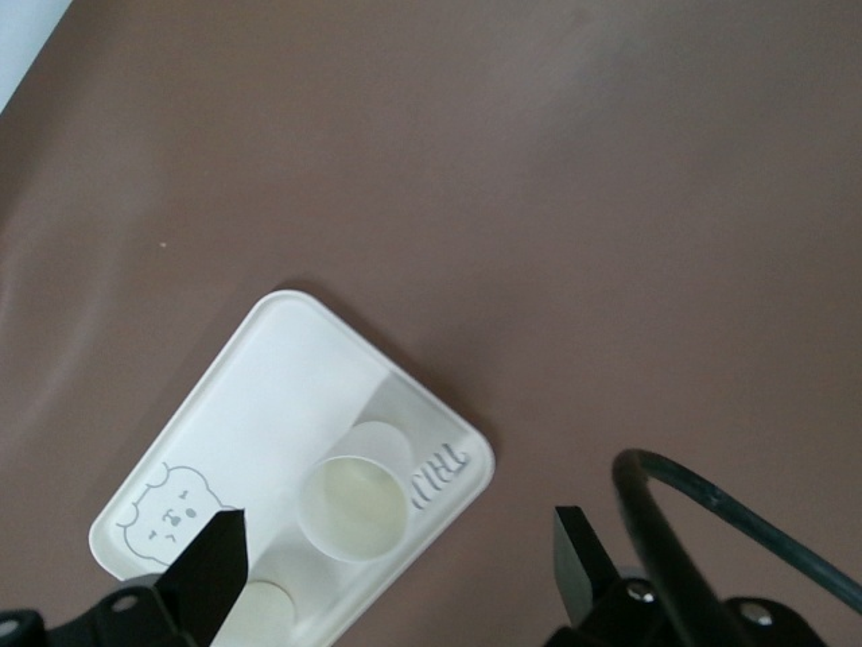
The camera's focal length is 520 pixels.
fingertips to the cup at (x=348, y=495), forward component along the gripper's pointing direction only?
Answer:
184 mm
How far forward of the tool tip is the tray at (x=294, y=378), along the tool axis?
Answer:
237 mm
Sideways distance, fingertips to the cup at (x=348, y=495)?
Answer:
Left 46 mm
Operator question: is the tray to the gripper's left in this view? Yes or no?
Answer:
Yes
